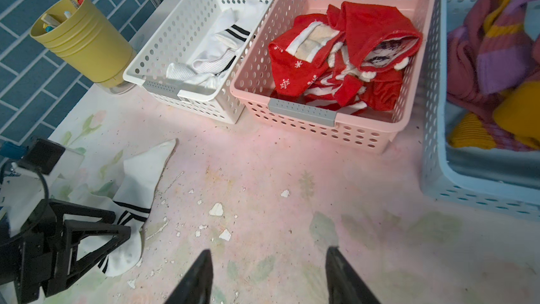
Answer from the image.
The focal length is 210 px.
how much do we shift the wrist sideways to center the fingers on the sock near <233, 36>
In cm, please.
left by 6.3
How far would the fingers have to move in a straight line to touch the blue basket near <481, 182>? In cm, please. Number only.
18.7
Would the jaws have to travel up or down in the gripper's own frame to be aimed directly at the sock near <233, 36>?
up
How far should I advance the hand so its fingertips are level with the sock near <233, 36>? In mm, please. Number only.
420
